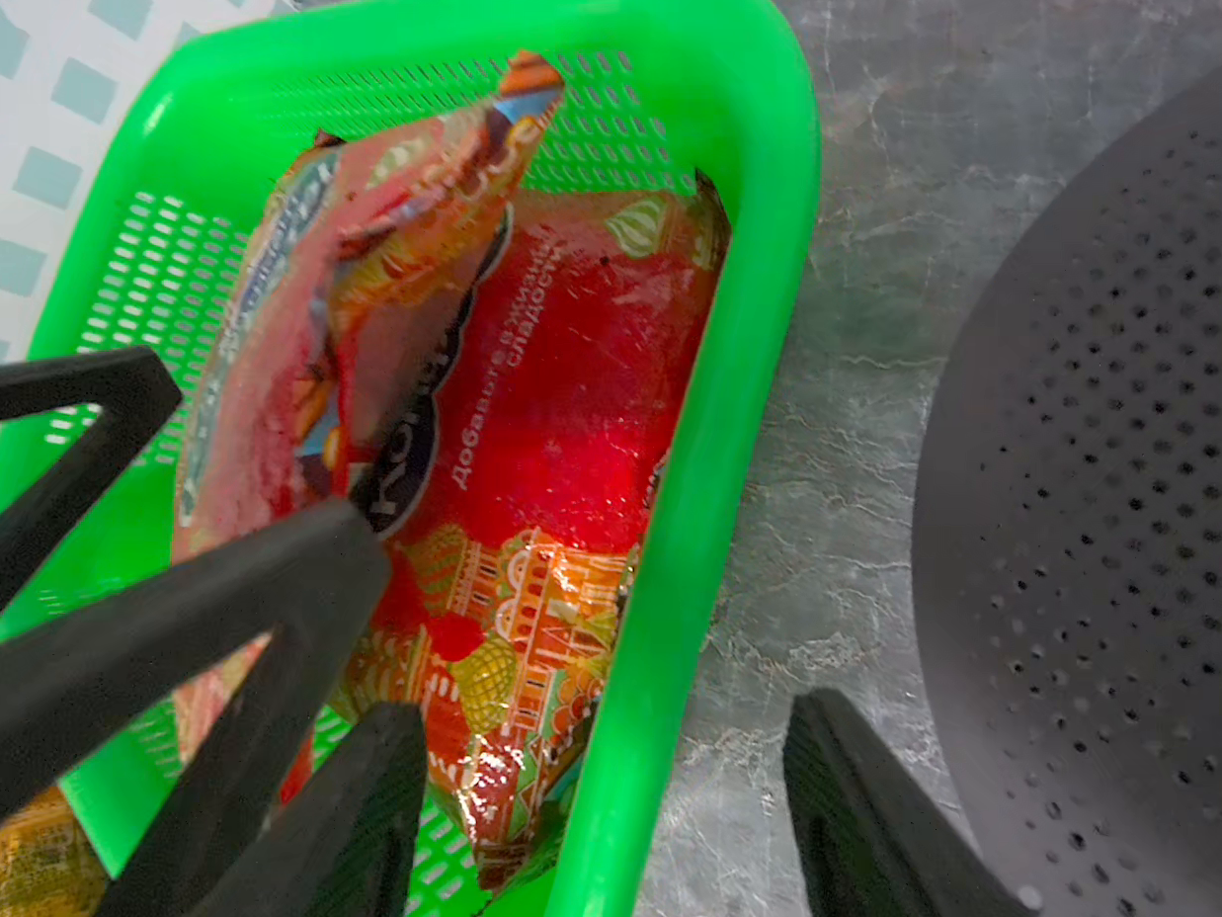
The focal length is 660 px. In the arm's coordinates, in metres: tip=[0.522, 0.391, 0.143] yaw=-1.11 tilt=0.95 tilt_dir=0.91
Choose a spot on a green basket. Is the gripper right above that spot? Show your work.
Green basket: at (667, 42)
Spot straight below the gripper: (749, 719)
Error right in the picture ≈ -0.001 m
Error up in the picture ≈ 0.149 m
Picture right, in the arm's axes = (cos(yaw), sin(yaw)) = (cos(-1.11), sin(-1.11)) = (0.445, -0.896)
Picture up, in the arm's axes = (-sin(yaw), cos(yaw)) = (0.896, 0.445)
Move = error right × picture right + error up × picture up = -0.001 × (0.445, -0.896) + 0.149 × (0.896, 0.445) = (0.133, 0.067) m
Goal = tip + move = (0.522, 0.391) + (0.133, 0.067) = (0.655, 0.458) m
Length of the move = √(0.133² + 0.067²) = 0.149 m
Lined up (within 0.02 m)? 0.149 ≥ 0.02, so no
